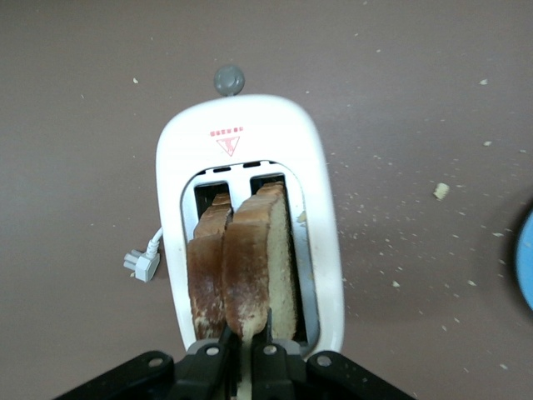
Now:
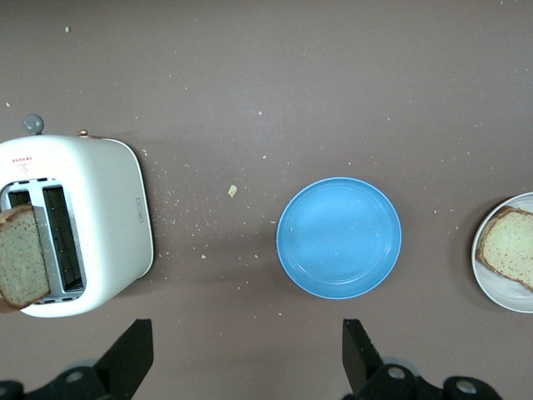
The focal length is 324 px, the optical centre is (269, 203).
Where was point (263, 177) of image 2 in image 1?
[485, 171]
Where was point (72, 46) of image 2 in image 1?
[224, 0]
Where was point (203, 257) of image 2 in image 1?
[395, 284]
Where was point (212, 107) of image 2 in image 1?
[415, 76]
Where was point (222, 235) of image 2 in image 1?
[423, 253]
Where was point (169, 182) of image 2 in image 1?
[350, 181]
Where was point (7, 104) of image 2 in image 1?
[135, 81]
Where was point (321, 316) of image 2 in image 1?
out of view
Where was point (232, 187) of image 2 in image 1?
[441, 185]
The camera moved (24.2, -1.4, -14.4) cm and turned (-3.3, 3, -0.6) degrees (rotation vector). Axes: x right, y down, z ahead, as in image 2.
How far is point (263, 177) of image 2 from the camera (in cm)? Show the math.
Same point in image 1: (485, 171)
Lens distortion: small
Without the rotation = (485, 171) rotated by (3.3, -3, 0.6) degrees = (463, 156)
Parallax in x = 463 − 263 = 200 px
Pixels from centre = 463 − 269 = 194 px
Depth = (focal length × move right − pixels from centre × move ahead) / parallax = (324 × 24.2 − 194 × (-14.4)) / 200 = (7840.8 − (-2793.6)) / 200 = 10634.4 / 200 = 53.2 cm
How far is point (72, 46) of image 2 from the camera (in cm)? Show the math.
Same point in image 1: (224, 0)
Lens distortion: small
Without the rotation = (224, 0) rotated by (3.3, -3, 0.6) degrees = (207, -30)
Parallax in x = 207 − 72 = 135 px
Pixels from centre = 207 − 269 = -62 px
Depth = (focal length × move right − pixels from centre × move ahead) / parallax = (324 × 24.2 − (-62) × (-14.4)) / 135 = (7840.8 − 892.8) / 135 = 6948 / 135 = 51.5 cm
